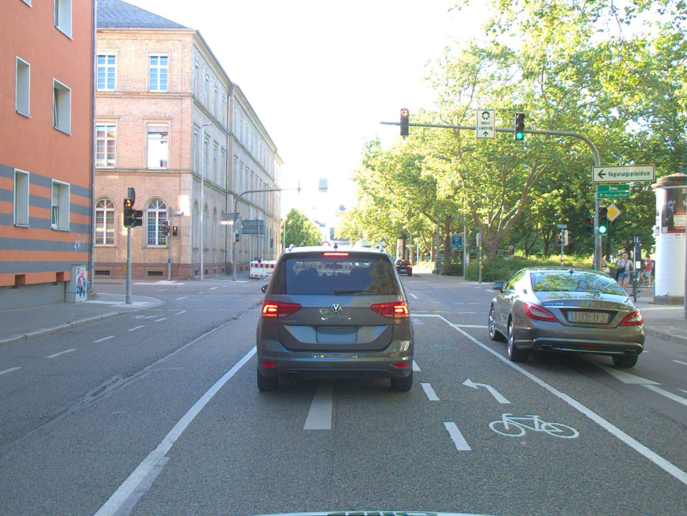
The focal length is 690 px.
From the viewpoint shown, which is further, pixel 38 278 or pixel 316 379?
pixel 38 278

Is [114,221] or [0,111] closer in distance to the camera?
[0,111]

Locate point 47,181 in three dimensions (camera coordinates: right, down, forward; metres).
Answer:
(-8.25, -2.02, 19.31)

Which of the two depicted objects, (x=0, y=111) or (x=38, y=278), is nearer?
(x=0, y=111)

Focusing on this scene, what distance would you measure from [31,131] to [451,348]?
12872 millimetres

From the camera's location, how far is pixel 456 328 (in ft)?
49.8

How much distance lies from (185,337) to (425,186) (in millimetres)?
48856

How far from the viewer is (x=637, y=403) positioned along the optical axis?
762 cm

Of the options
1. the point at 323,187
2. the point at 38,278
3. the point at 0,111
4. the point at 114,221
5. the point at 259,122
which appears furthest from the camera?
the point at 259,122

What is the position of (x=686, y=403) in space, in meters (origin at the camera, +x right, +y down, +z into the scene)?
(3.76, 1.52, 7.60)

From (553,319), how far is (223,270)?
141ft

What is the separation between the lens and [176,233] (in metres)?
39.4

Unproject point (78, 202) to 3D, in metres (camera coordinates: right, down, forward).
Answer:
(-8.26, -1.64, 21.66)

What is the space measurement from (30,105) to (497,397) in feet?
50.9

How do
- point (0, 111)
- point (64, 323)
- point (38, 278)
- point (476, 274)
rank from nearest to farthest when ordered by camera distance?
point (64, 323) → point (0, 111) → point (38, 278) → point (476, 274)

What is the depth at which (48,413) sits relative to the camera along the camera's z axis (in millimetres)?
6967

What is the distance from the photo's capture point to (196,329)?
1474cm

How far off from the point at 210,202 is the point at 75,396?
1522 inches

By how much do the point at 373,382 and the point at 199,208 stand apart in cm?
3545

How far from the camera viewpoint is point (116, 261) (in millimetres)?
39753

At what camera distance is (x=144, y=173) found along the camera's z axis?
3967 centimetres

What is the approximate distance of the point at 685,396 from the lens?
26.6 feet

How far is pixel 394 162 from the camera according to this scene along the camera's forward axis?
68.3m
